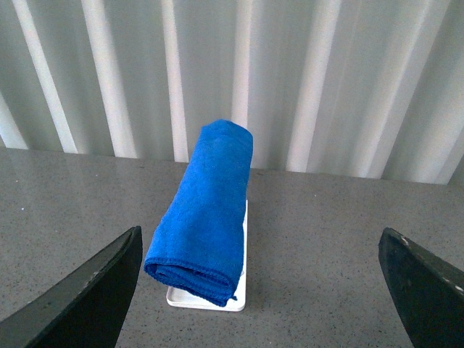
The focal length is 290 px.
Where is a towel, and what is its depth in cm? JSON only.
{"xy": [206, 210], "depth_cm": 31.6}
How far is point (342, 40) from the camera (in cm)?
54.6
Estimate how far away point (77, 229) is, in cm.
50.6
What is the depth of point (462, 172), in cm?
68.1
